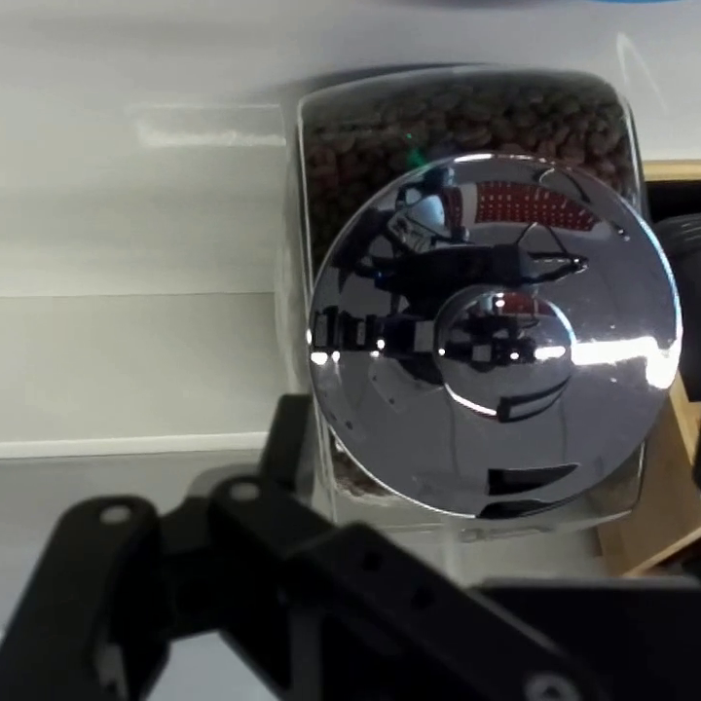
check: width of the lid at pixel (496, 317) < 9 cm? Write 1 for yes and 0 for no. 0
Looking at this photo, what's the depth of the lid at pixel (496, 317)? Roughly 229 mm.
